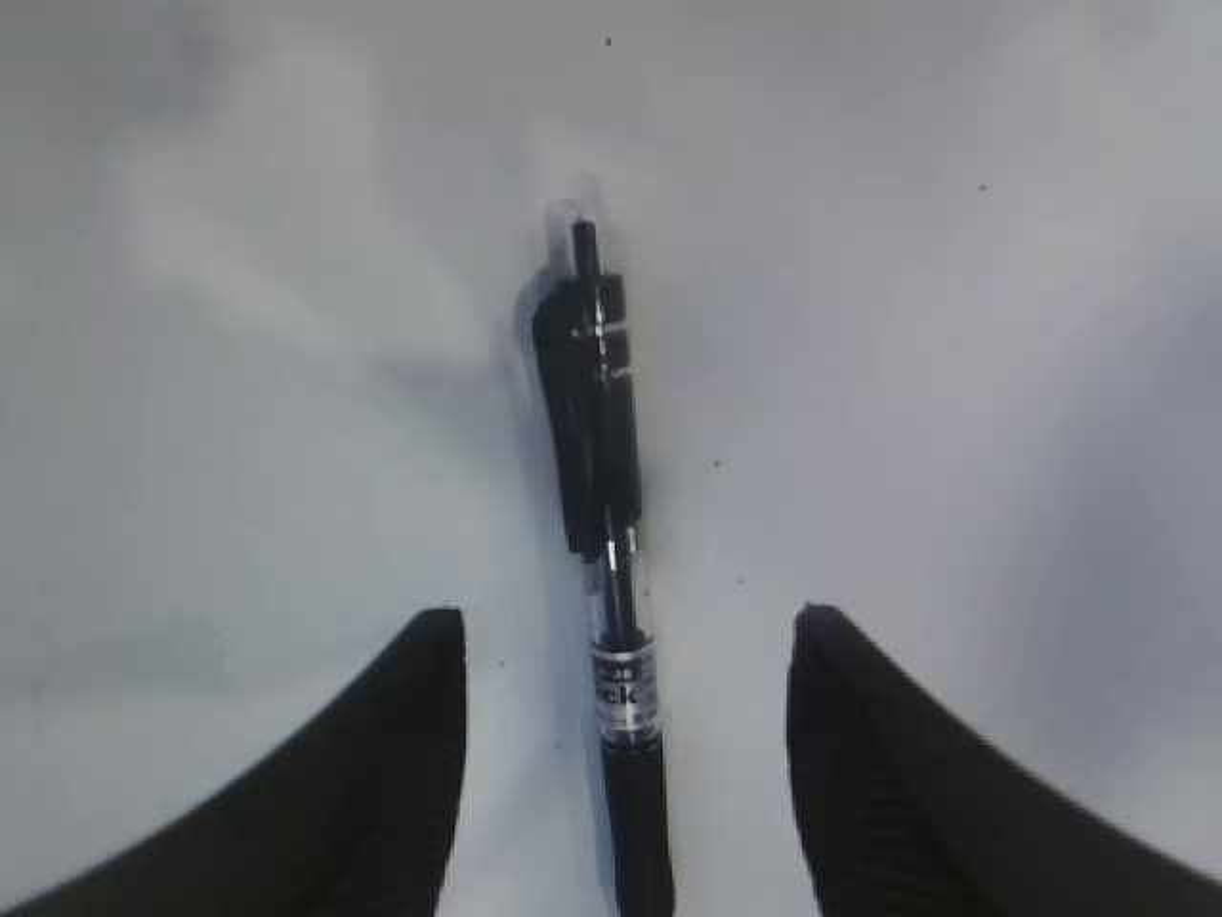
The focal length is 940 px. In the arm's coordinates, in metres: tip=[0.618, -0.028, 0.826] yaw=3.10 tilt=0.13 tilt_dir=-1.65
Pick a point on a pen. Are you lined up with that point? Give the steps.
Pen: pixel (606, 575)
Where the gripper would land: (625, 547)
Error right in the picture: about -0.004 m
Error up in the picture: about -0.005 m
Picture right, in the arm's axes = (cos(yaw), sin(yaw)) = (cos(3.10), sin(3.10)) = (-0.999, 0.042)
Picture up, in the arm's axes = (-sin(yaw), cos(yaw)) = (-0.042, -0.999)
Move = error right * picture right + error up * picture up = -0.004 * (-0.999, 0.042) + (-0.005) * (-0.042, -0.999) = (0.004, 0.005) m
Goal = tip + move = (0.618, -0.028) + (0.004, 0.005) = (0.622, -0.023) m
Distance to move = sqrt(0.004^2 + 0.005^2) = 0.006 m
Lined up (within 0.02 m)? 0.006 < 0.02, so yes
